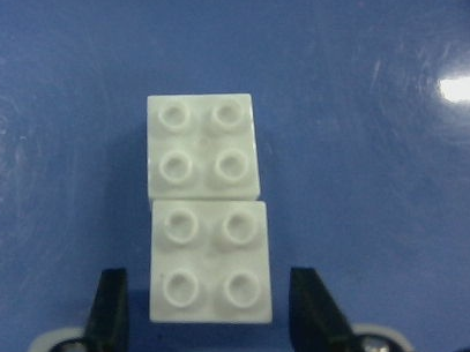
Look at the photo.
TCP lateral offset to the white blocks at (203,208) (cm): 0.2 to the left
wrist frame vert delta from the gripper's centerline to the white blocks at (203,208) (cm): 3.0 up
